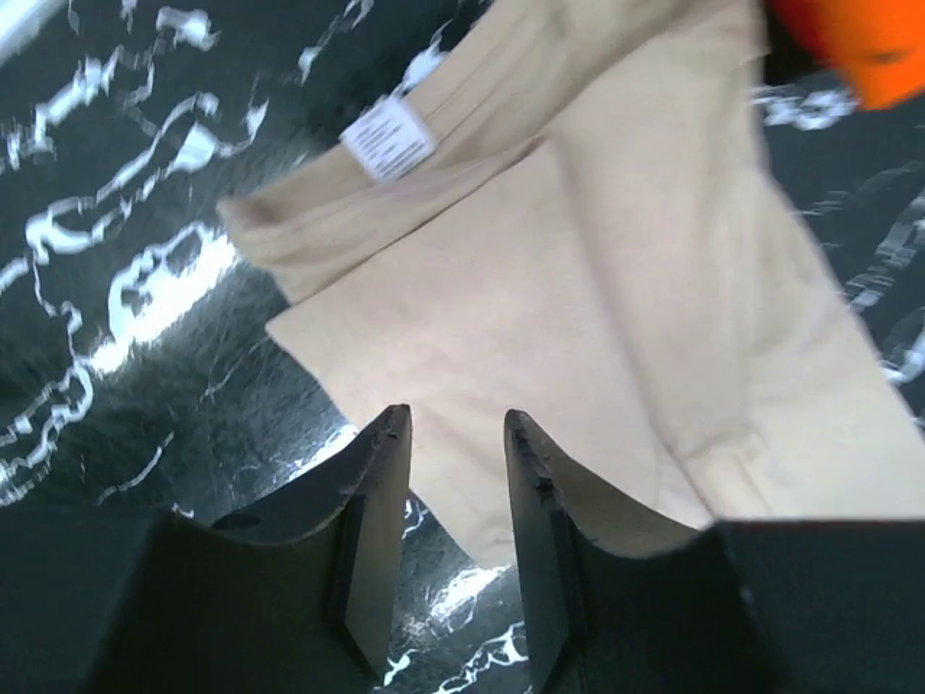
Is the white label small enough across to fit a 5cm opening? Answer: Yes.
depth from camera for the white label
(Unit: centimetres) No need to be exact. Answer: 25cm or so.
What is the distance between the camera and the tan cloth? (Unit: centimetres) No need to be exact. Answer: It's roughly 28cm from the lens.
